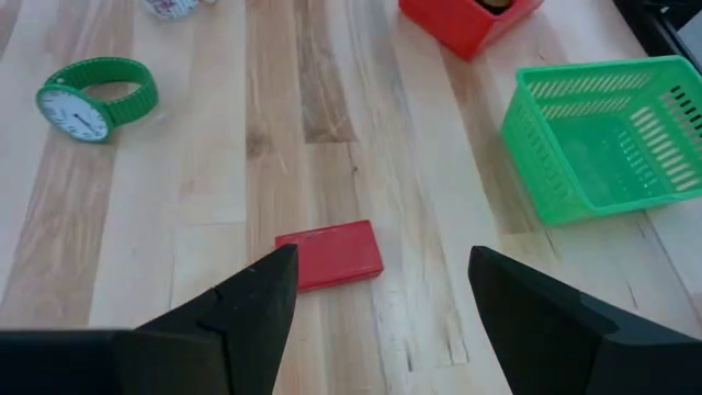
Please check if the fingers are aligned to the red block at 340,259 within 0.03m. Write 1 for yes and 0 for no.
0

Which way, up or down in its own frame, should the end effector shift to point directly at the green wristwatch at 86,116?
Up

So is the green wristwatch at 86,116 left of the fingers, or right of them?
Left

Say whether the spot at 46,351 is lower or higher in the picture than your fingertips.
Lower

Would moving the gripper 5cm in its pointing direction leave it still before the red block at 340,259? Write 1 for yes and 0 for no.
1

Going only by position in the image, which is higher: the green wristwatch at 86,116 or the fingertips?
The green wristwatch at 86,116

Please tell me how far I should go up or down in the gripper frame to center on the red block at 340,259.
Down: 5.6cm

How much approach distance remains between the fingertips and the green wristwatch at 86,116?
Roughly 13.9cm

